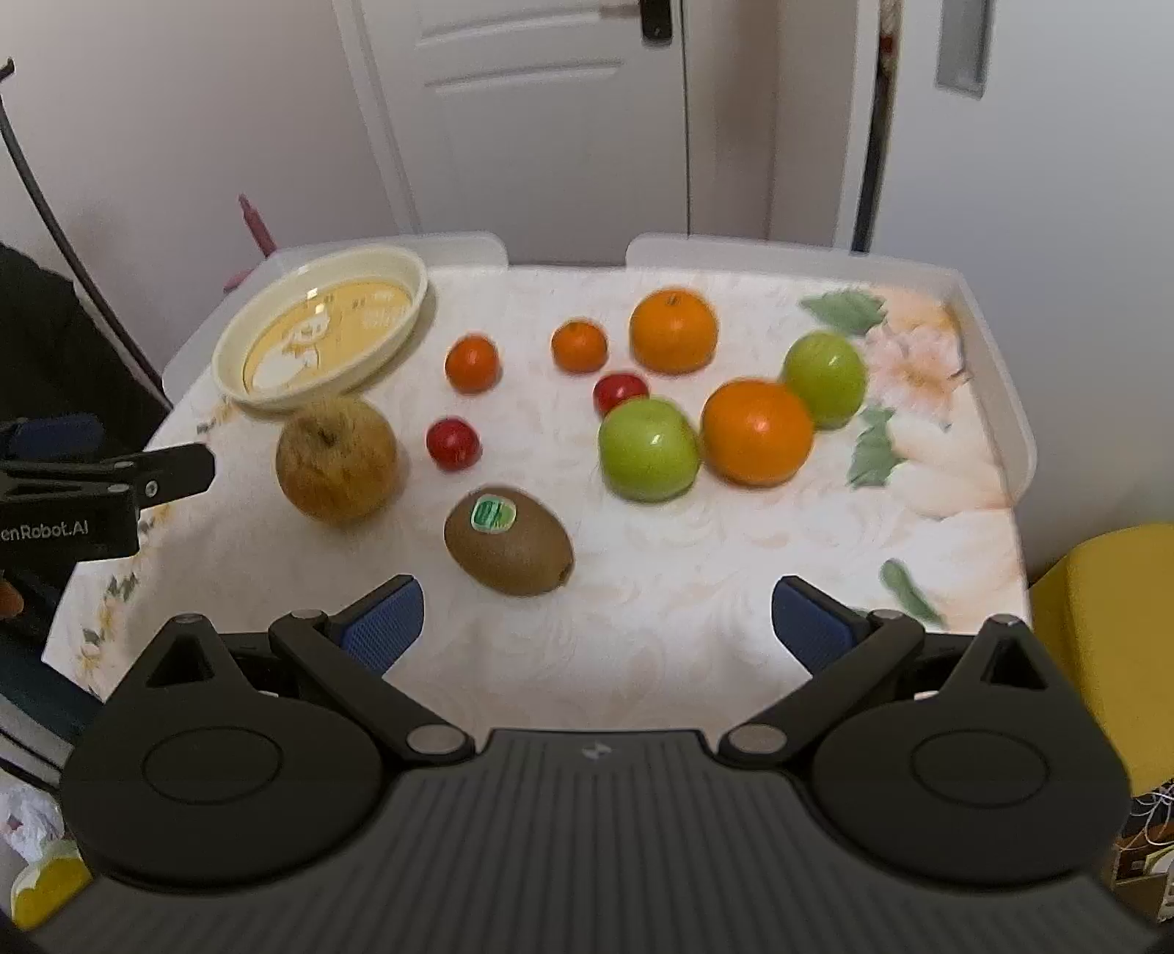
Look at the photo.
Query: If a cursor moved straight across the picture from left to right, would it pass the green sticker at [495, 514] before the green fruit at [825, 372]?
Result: Yes.
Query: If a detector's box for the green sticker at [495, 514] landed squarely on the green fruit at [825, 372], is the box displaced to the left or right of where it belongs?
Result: Right.
